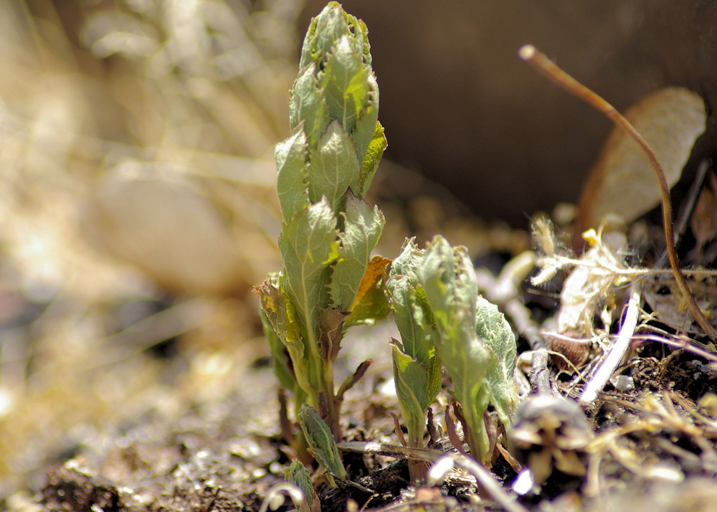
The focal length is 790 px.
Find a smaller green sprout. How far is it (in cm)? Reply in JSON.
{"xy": [451, 339], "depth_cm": 11.8}
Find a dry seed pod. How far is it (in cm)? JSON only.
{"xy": [631, 163], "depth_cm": 17.8}
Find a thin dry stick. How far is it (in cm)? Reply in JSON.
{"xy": [614, 351], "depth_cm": 13.6}
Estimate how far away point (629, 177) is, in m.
0.178
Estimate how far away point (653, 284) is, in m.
0.152
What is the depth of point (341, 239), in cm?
12.5
